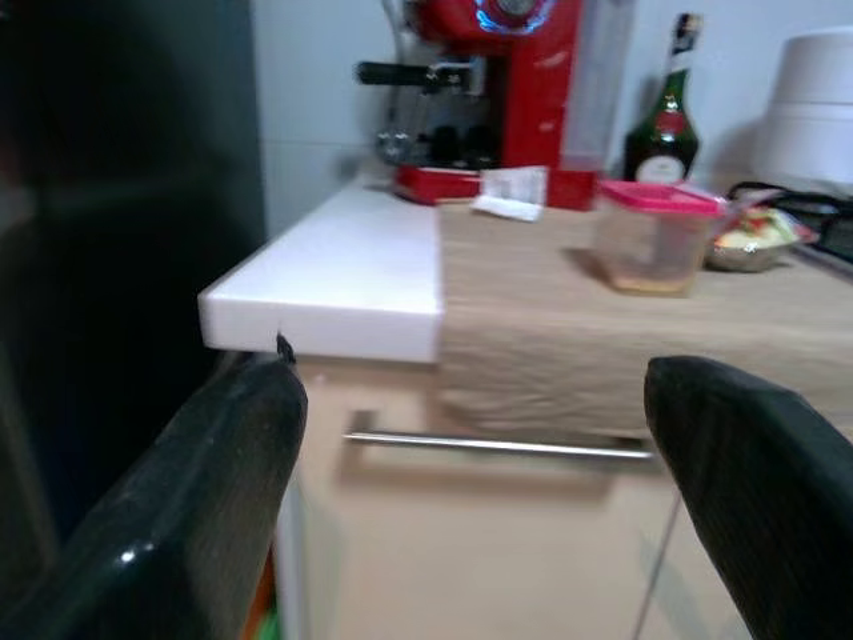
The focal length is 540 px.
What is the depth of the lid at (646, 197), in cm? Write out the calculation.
Physical span ≈ 7.2 cm
Endpoints: (606, 195), (717, 203)
Span in pixels = √((717 − 606)² + (203 − 195)²) = 111 px
Distance = focal length × physical span / span in pixels = 540 × 7.2 / 111 = 35.0 cm
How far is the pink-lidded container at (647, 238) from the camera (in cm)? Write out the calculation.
Physical span ≈ 7.4 cm
Endpoints: (596, 234), (706, 244)
Span in pixels = √((706 − 596)² + (244 − 234)²) = 110 px
Distance = focal length × physical span / span in pixels = 540 × 7.4 / 110 = 36.3 cm
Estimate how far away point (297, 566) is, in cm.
43.1
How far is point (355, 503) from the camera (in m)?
0.40
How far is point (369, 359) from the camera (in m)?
0.35
